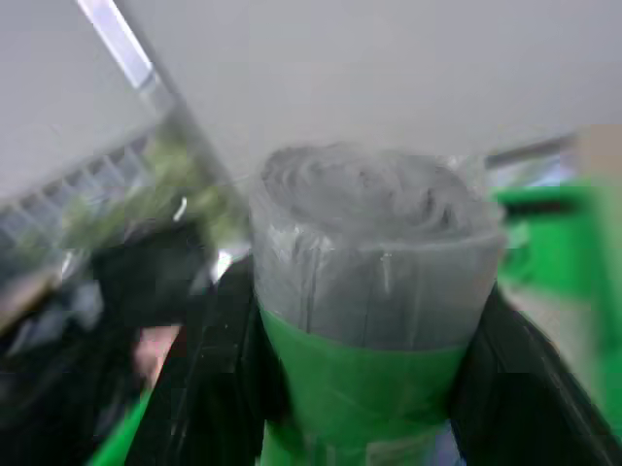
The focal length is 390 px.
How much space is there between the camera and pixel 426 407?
0.066m

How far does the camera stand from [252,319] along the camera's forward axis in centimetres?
6.3

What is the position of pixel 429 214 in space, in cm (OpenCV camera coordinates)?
(2.0, -0.3, 6.5)

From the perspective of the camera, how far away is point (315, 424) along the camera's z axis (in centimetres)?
6.6

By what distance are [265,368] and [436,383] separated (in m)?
0.029

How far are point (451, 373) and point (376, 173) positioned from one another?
4.0 centimetres

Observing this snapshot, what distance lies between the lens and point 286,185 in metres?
0.069

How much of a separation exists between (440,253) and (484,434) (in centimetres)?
3.3

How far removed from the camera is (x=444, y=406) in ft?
0.227

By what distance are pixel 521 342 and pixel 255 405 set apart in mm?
45

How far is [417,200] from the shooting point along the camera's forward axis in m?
0.070

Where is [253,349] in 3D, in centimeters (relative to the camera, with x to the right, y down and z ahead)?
(-0.9, 1.9, 6.2)

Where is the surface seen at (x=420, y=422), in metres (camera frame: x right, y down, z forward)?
(0.020, 0.034, 0.068)

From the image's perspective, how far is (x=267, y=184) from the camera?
0.219ft

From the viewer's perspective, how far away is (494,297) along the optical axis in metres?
0.069

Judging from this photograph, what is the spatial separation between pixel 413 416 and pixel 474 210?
0.123 ft

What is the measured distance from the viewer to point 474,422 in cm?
6.4
